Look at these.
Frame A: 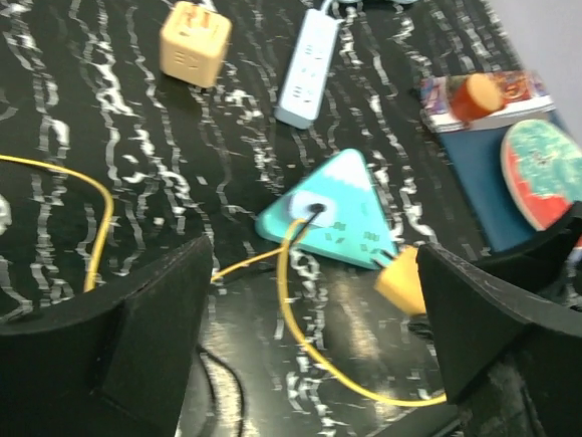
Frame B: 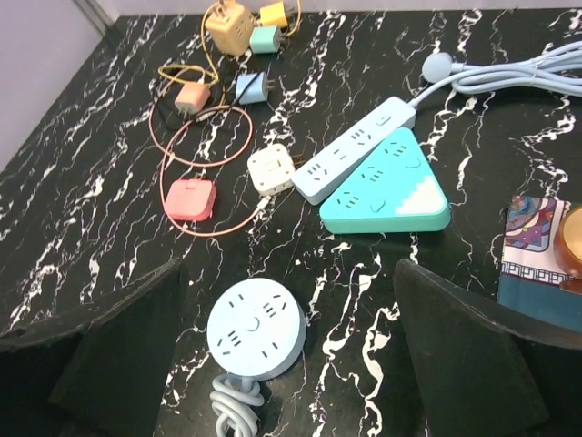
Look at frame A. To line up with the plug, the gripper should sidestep right.
